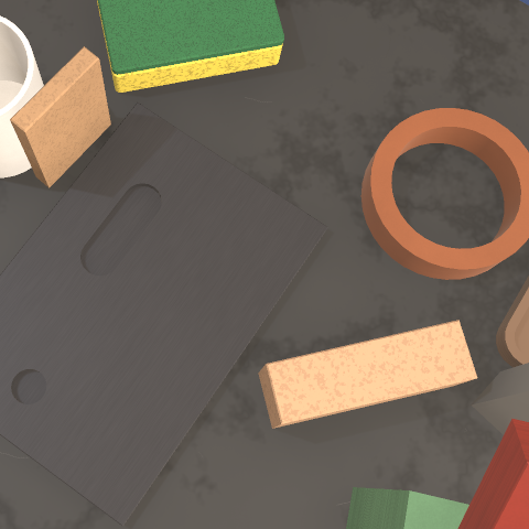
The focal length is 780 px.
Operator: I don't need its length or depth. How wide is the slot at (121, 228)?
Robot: 2.3 centimeters.
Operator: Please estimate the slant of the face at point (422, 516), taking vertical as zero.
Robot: 90 deg.
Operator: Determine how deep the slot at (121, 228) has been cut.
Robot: 0.5 centimeters.
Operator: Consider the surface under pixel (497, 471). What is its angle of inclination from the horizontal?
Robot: 90 deg.
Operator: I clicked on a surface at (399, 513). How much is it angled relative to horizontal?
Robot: 90 deg.
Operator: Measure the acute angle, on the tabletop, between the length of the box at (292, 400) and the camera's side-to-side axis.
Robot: 14 deg.
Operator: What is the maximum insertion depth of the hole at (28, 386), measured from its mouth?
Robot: 0.5 centimeters.
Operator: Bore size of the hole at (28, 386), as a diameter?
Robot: 2.0 centimeters.
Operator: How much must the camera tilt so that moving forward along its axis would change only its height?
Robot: 16 deg.
